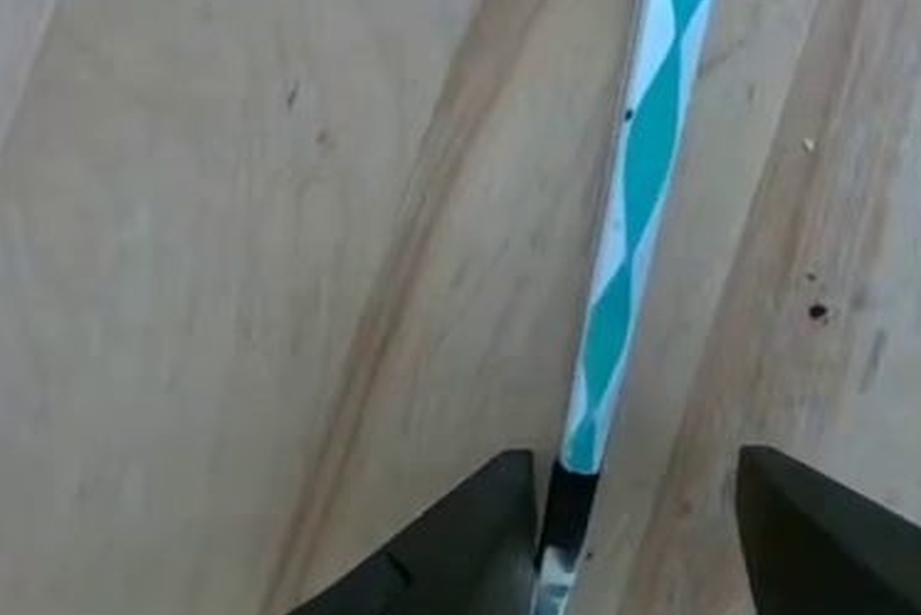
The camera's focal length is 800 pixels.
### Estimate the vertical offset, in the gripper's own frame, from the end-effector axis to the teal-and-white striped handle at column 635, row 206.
Up: 1.4 in.

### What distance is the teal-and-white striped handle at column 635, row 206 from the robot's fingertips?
About 1.4 in.

